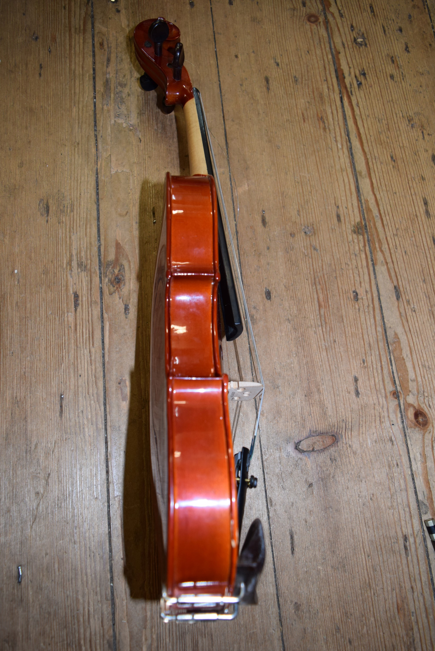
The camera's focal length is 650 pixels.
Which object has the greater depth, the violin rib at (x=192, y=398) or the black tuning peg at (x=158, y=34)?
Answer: The black tuning peg is deeper.
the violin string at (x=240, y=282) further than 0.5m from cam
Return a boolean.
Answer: true
